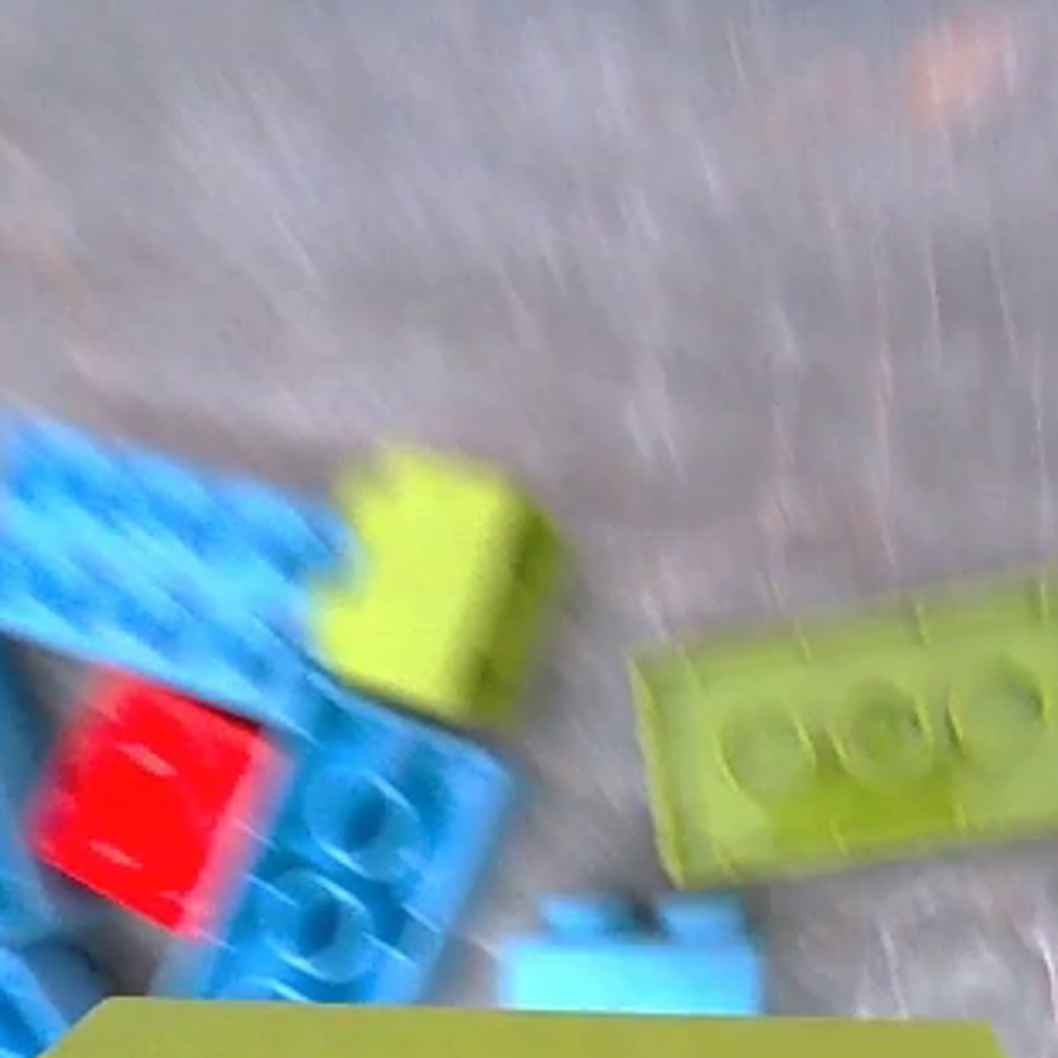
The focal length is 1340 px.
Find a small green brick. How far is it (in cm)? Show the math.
Position in the image: (438, 609)
Opposite edges: (393, 698), (474, 467)
Apparent span = sqrt((474 - 393)^2 + (698 - 467)^2) = 245 px
True span: about 3.3 cm
Distance from the camera = focal length * true span / apparent span = 1340 * 3.3 / 245 = 18.0 cm
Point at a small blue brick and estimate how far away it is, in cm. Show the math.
Position in the image: (687, 964)
Opposite edges: (503, 955), (759, 955)
Apparent span = 759 - 503 = 256 px
True span: about 3.3 cm
Distance from the camera = focal length * true span / apparent span = 1340 * 3.3 / 256 = 17.3 cm
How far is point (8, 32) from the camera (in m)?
0.238
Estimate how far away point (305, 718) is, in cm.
19.2
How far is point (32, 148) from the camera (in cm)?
23.5
